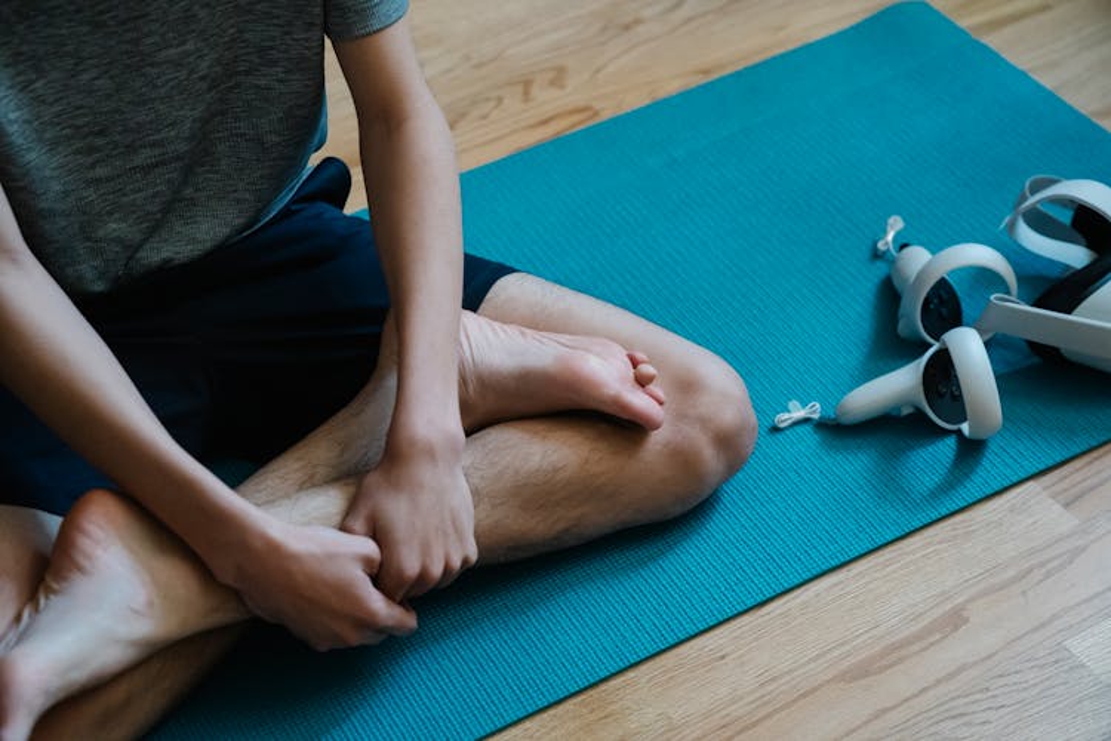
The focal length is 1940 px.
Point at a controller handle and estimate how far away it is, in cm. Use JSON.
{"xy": [935, 389], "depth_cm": 159.5}
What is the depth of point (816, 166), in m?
1.858
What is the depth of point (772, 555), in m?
1.531
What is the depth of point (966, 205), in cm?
180.0
